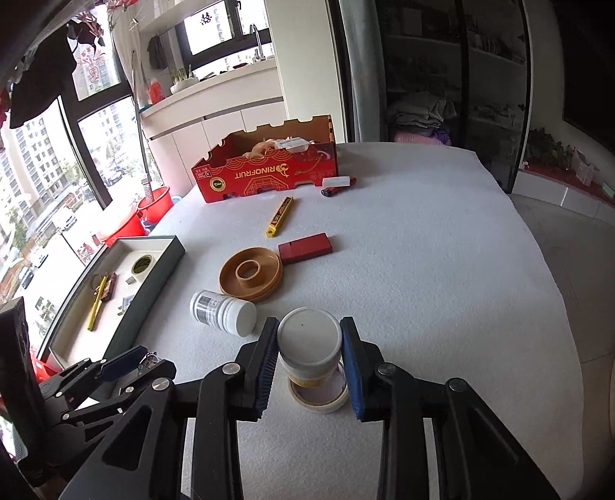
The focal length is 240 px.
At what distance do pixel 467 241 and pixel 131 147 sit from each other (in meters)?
2.043

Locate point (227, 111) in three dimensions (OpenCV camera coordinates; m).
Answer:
(-0.461, -0.845, 1.072)

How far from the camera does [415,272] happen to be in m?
0.266

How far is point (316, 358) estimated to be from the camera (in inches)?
4.01

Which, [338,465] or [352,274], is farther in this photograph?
[352,274]

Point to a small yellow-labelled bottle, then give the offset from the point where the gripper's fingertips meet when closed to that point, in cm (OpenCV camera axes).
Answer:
[309, 346], offset (-0.1, 0.2, -2.6)

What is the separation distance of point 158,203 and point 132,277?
1.309 meters

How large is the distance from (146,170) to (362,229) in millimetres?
1652

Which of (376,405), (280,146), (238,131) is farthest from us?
(238,131)

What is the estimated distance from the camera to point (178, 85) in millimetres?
974

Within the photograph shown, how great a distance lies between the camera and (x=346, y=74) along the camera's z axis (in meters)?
0.747

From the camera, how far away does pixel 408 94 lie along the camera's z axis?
2.932ft

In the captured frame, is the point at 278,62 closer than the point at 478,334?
No

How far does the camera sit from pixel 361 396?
0.221 ft

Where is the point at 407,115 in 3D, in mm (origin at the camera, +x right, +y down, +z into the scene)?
(452, -684, 883)

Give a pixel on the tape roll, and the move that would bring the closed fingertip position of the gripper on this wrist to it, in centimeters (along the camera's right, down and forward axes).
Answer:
(321, 400), offset (0.9, 8.6, 5.6)

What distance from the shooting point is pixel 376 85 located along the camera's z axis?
2.306ft

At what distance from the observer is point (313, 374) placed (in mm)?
107

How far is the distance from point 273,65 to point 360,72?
18.31 inches
